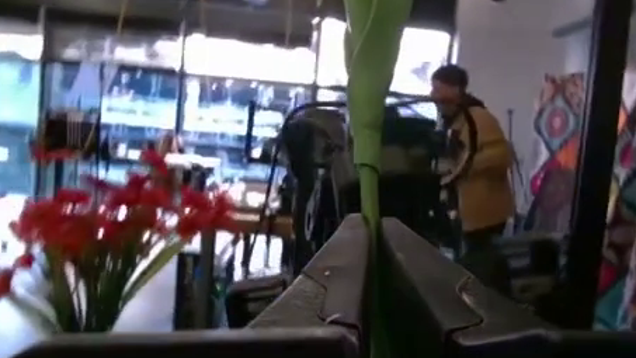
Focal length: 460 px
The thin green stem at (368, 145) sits 4 in from the camera.
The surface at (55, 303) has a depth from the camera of 17 in.
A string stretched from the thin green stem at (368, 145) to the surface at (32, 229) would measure 16 in.
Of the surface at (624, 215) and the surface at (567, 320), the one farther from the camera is the surface at (624, 215).
